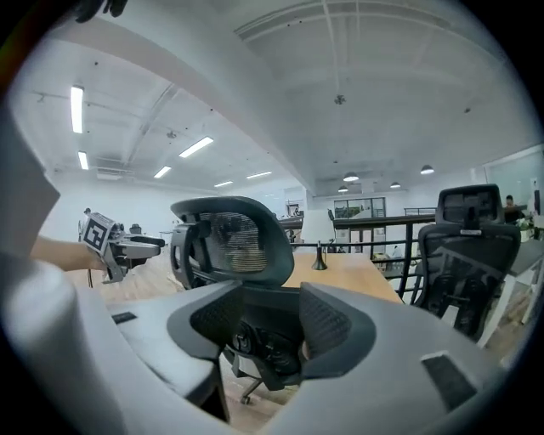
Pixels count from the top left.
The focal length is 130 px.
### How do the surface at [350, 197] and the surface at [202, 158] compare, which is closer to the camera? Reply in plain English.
Measured from the camera, the closer of the surface at [350, 197] and the surface at [202, 158] is the surface at [202, 158].

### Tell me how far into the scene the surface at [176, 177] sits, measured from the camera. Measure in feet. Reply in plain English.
From where the picture was taken, the surface at [176, 177] is about 16 ft away.

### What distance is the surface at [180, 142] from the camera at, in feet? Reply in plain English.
The camera is separated from the surface at [180, 142] by 10 ft.

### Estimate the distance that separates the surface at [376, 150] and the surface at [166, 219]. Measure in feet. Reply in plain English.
Measured point to point, the surface at [376, 150] and the surface at [166, 219] are 29 ft apart.

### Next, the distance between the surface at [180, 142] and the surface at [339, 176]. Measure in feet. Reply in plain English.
The Euclidean distance from the surface at [180, 142] to the surface at [339, 176] measures 21 ft.

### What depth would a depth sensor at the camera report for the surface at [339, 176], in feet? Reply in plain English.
The surface at [339, 176] sits 18 ft from the camera.

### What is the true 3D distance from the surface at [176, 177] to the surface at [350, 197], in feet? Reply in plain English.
The segment joining the surface at [176, 177] and the surface at [350, 197] has a length of 26 ft.

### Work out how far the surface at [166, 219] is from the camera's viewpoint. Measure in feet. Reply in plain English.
Relative to the camera, the surface at [166, 219] sits at a depth of 15 ft.

